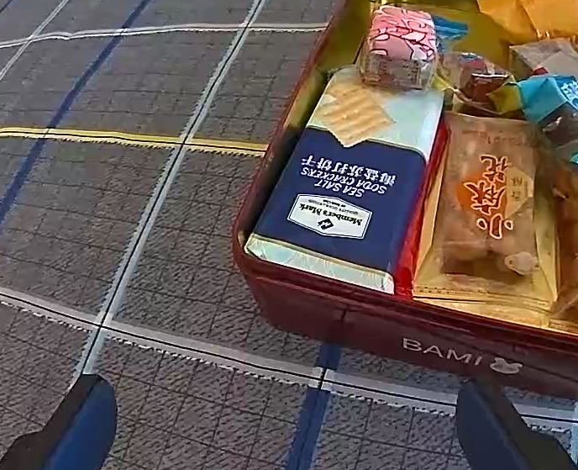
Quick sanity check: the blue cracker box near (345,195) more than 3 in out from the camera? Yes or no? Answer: yes
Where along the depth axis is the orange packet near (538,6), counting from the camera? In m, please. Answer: about 0.242 m
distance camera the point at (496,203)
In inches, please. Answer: about 7.8 in
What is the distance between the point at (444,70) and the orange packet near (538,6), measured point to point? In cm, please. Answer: about 8.2 cm
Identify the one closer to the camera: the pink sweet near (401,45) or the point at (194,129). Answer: the pink sweet near (401,45)
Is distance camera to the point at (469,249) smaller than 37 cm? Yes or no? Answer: yes
